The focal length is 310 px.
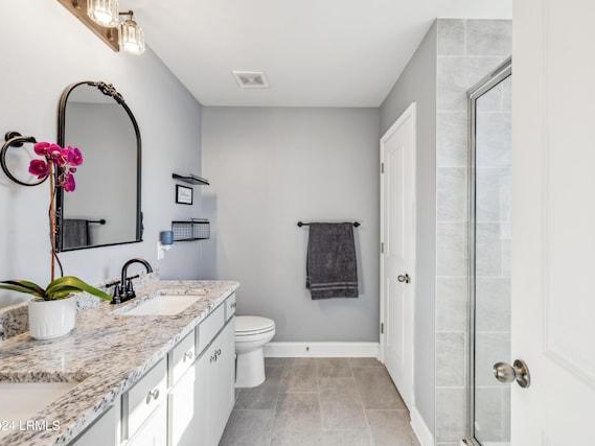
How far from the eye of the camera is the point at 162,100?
2.23 metres

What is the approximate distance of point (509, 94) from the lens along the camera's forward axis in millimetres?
1439

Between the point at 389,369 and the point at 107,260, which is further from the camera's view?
the point at 389,369

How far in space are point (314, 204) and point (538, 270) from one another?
2.35m

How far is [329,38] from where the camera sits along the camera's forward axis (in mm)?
1884

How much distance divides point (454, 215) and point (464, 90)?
2.23 ft

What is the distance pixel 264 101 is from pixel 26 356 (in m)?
2.48

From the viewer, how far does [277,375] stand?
8.60ft

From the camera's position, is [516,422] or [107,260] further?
[107,260]

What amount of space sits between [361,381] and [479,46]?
2.43 meters

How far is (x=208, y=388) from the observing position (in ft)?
5.17

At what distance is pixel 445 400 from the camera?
1663 millimetres

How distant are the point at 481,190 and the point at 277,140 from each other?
1899 mm

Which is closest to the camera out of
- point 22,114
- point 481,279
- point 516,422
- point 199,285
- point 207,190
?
point 516,422

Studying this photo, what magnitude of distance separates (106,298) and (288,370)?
2.01 meters

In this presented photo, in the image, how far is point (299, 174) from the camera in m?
2.98

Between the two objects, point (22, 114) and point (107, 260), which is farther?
point (107, 260)

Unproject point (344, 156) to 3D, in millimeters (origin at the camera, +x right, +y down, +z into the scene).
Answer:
(454, -639, 2966)

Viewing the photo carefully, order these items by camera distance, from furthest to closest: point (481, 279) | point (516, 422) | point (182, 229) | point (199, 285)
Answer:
1. point (182, 229)
2. point (199, 285)
3. point (481, 279)
4. point (516, 422)

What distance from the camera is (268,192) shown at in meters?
2.99

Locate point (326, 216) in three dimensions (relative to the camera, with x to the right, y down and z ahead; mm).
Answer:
(284, -61, 2970)

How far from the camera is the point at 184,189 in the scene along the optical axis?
2.56m

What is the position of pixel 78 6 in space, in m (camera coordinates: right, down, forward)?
(-0.97, -0.96, 1.44)
